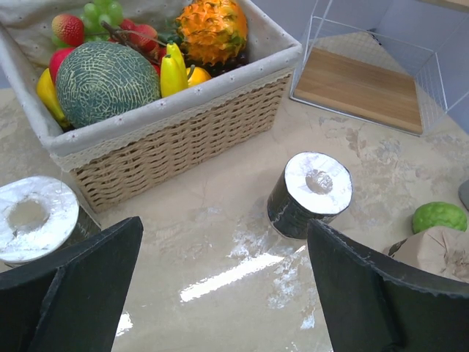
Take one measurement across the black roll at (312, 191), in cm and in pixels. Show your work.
True span ≈ 13.6 cm
Edge pixels: (289, 237), (331, 157)
Span in pixels = √((331 - 289)² + (237 - 157)²) = 90 px
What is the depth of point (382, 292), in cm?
7.2
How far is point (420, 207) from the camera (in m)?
0.483
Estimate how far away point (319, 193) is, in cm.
38.0
